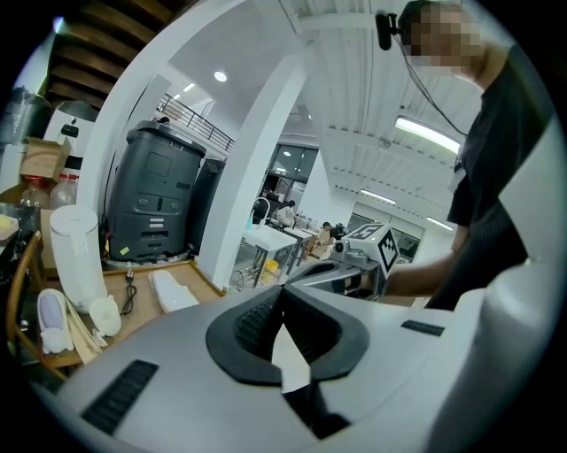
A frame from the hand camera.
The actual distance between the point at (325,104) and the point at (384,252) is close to 2.489 m.
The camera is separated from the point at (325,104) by 1.653 m.
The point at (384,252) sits 0.167 m from the camera.
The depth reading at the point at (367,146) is 2.047 m.
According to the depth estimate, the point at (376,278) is 0.160 m from the camera.
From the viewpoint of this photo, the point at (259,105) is 0.880 m away.
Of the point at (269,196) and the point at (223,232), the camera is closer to the point at (223,232).
